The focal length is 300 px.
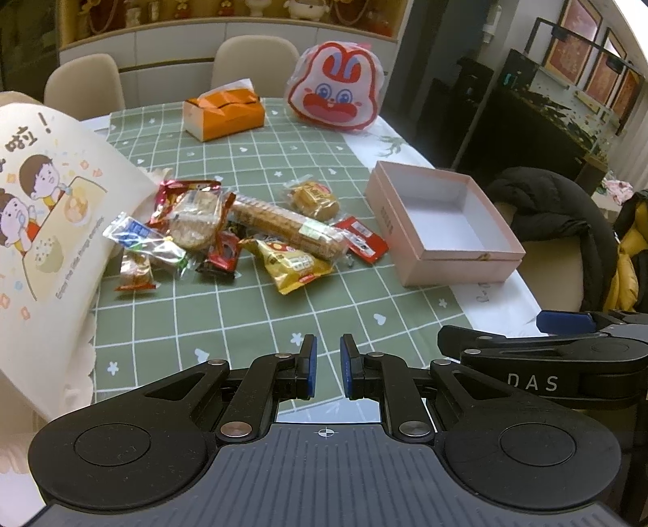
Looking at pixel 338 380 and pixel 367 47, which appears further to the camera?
pixel 367 47

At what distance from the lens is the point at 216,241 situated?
34.0 centimetres

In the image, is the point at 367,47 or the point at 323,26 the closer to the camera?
the point at 367,47

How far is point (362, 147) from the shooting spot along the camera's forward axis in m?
0.620

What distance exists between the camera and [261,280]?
0.347 metres

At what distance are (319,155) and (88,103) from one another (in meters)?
1.121

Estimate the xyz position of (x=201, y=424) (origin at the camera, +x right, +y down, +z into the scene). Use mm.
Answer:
(-32, 40, 66)

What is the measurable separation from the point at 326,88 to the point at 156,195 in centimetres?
42.1

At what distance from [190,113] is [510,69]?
227.4cm

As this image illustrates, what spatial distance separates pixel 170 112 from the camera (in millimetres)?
573

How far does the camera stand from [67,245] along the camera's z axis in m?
0.235

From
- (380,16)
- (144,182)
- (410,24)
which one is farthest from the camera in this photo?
(410,24)

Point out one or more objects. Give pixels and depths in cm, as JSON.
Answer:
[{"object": "rabbit-face bag", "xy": [336, 97], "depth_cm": 59.0}, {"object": "red sachet", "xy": [362, 239], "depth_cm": 41.4}, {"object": "yellow packet", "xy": [293, 265], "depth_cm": 32.9}, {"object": "empty pink box", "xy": [441, 251], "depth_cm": 34.4}, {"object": "long biscuit pack", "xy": [283, 225], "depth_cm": 35.9}, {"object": "round cake", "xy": [313, 199], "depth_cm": 41.1}]

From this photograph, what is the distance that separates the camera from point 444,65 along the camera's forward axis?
228.3 centimetres

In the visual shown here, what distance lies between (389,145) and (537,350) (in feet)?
2.107

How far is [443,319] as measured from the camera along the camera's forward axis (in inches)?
14.26

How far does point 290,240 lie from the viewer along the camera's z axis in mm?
357

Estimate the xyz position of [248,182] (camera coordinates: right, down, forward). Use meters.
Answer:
(-0.122, -0.137, 0.463)
